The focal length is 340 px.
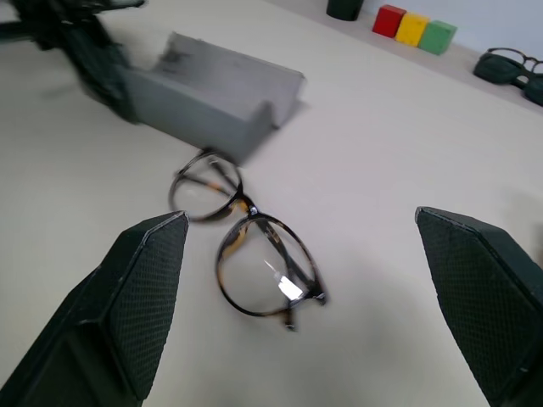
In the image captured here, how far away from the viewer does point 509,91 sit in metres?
0.456

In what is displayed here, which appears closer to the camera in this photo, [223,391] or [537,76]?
[223,391]

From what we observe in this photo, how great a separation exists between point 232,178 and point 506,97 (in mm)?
416

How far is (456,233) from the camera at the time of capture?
0.080m

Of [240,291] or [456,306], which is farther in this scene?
[240,291]

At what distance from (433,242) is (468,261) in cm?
1.7

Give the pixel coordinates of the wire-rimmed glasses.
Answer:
(247,255)

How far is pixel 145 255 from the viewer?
0.072m

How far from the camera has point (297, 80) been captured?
0.283 metres

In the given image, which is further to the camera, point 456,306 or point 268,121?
point 268,121

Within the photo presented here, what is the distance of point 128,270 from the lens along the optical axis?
65 mm

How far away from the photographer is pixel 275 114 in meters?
0.285

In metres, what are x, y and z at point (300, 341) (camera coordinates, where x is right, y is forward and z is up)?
(0.015, 0.149, -0.063)

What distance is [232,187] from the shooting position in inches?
8.68

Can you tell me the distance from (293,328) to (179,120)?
0.168 meters

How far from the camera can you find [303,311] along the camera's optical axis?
162mm

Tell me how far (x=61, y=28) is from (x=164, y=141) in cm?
10.3

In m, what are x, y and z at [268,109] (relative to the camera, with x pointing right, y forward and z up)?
(0.001, 0.256, 0.071)
